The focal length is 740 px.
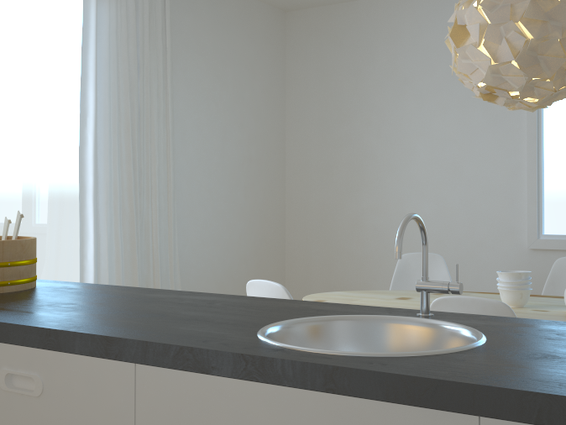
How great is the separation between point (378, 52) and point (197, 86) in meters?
1.39

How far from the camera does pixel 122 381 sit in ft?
4.27

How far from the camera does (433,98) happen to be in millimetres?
5173

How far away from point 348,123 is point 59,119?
226 centimetres

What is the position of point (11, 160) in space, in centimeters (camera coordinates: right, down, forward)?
(-139, -27, 381)

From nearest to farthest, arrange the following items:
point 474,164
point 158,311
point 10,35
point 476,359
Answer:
point 476,359 < point 158,311 < point 10,35 < point 474,164

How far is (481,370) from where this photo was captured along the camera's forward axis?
1.04 m

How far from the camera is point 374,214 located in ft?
17.8

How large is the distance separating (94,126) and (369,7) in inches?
94.6

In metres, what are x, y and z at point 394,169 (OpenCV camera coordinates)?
(0.80, -0.31, 5.34)

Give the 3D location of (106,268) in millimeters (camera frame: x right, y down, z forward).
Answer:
(-966, 304, 4091)

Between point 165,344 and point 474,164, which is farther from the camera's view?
point 474,164

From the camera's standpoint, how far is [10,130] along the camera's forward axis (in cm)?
380

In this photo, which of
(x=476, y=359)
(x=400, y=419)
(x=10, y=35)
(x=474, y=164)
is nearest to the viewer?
(x=400, y=419)

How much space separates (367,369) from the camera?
1.05 metres

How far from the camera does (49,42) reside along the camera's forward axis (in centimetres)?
400

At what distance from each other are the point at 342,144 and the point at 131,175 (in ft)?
6.18

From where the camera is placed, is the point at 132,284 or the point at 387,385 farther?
the point at 132,284

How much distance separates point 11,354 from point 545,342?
994 mm

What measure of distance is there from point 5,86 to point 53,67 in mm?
332

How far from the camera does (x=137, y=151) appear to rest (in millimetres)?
4295

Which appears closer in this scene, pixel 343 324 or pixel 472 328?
pixel 472 328

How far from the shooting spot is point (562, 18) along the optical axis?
284 centimetres
